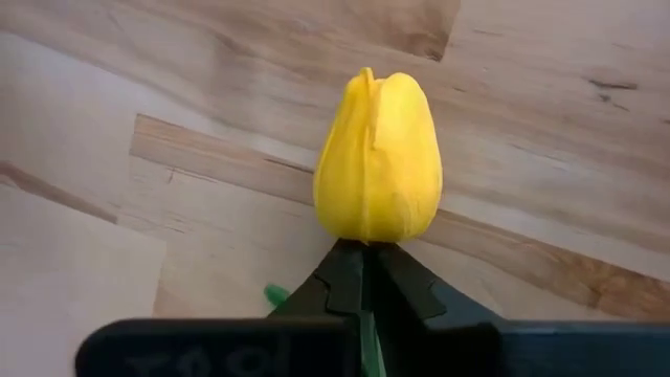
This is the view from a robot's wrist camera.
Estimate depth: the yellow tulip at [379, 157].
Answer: 9.0 cm
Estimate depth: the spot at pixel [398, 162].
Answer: 9.1 cm
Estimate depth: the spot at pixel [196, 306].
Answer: 13.0 cm
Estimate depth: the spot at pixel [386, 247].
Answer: 9.2 cm
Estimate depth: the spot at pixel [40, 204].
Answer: 13.4 cm
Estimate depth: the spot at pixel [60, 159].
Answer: 12.9 cm
